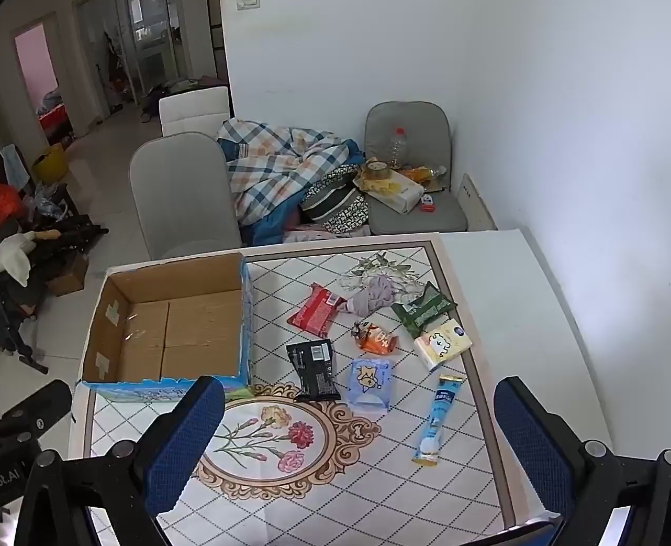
Along the camera's viewing axis, point (454, 267) is 71.1 cm out.
Point (228, 441) and point (361, 73) differ in depth, and the closer of them is point (228, 441).
From the look of it, point (122, 425) is 48.3 cm from the camera.
The camera is separated from point (335, 444) by 48.1 cm.
Looking through the camera, point (602, 165) is about 47.9 cm away.
The z-distance from the camera to point (242, 318) is 50.8 cm.
